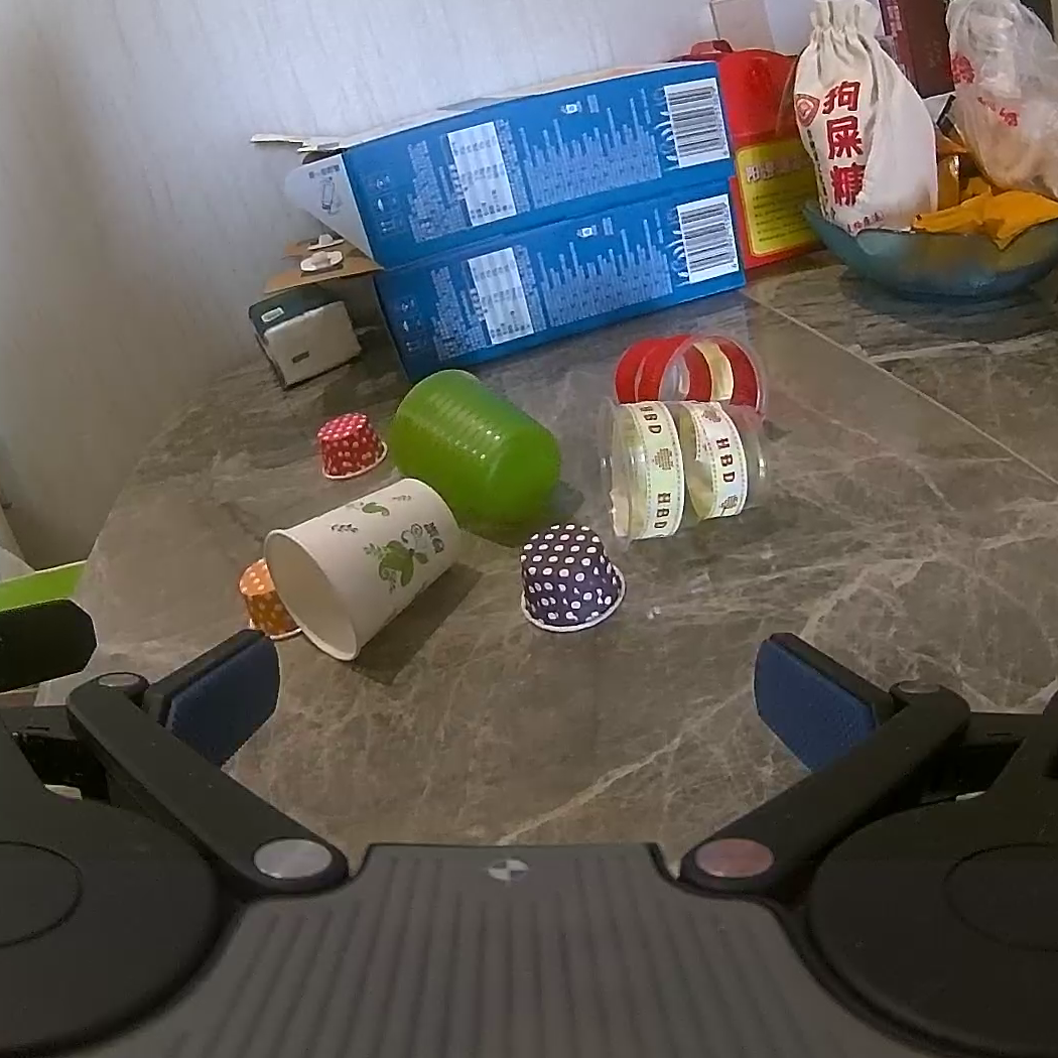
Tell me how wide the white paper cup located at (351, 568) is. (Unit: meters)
roughly 0.058 meters
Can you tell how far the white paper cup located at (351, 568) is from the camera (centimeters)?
roughly 33.3 centimeters
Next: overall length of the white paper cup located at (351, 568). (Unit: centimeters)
roughly 9.7 centimeters
